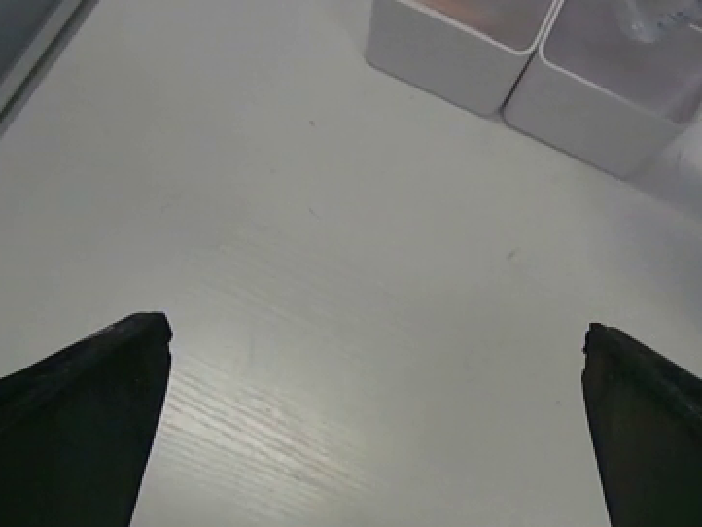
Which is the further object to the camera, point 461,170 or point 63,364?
point 461,170

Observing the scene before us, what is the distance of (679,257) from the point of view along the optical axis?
0.45 m

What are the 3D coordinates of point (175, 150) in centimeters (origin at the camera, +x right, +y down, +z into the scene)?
(-9.9, -6.5, 44.4)

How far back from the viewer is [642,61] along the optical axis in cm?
42.8

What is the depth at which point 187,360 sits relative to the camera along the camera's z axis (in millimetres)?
404

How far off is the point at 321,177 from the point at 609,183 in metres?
0.18

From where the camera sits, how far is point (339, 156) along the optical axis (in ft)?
1.48

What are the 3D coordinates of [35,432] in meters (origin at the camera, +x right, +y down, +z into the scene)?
(-0.040, 0.022, 0.101)

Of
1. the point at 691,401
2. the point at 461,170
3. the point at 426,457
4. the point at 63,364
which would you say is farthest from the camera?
the point at 461,170

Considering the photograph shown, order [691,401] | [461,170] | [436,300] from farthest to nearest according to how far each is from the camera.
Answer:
[461,170], [436,300], [691,401]

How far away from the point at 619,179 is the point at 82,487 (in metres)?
0.41

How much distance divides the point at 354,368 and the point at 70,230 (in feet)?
0.56

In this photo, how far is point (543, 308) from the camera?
0.43 m

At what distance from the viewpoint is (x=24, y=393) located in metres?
0.10

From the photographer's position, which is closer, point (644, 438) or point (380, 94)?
point (644, 438)

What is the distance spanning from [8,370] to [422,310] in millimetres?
216

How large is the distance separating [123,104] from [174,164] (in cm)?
4.9

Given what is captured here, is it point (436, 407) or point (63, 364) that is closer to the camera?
point (63, 364)

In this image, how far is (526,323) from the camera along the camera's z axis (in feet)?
1.40

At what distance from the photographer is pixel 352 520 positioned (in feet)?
1.26

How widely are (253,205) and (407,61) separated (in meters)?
0.12

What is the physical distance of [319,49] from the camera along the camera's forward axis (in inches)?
18.70

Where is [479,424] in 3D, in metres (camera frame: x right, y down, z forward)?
(0.069, 0.086, 0.406)
